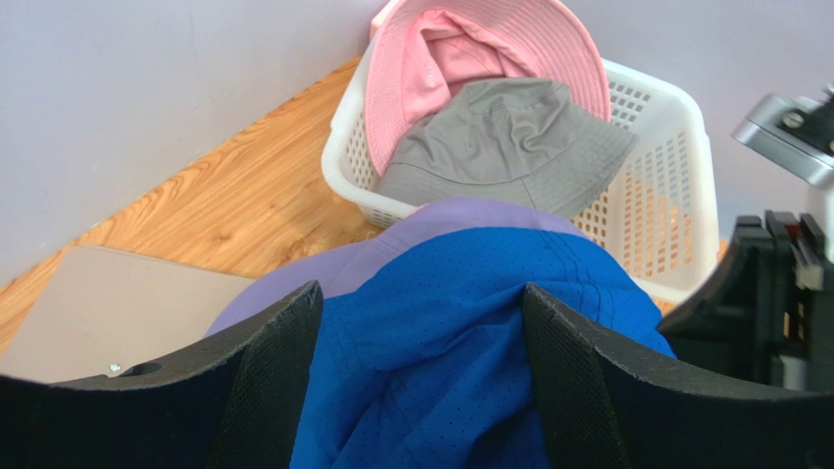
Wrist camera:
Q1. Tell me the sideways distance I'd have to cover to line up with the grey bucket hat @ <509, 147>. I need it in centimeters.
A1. right: 9.1 cm

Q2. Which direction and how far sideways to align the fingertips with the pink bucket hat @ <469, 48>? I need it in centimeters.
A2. right: 4.7 cm

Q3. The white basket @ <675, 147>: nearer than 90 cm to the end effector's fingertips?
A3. yes

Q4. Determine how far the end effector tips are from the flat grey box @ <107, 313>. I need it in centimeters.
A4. 33.8 cm

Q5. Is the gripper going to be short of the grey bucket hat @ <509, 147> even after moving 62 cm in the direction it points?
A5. no

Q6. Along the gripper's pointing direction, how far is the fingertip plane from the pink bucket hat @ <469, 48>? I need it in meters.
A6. 0.362 m

